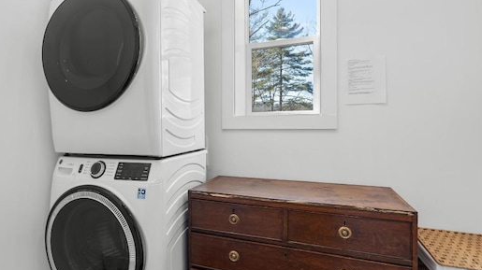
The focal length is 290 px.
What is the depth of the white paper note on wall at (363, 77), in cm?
170.4
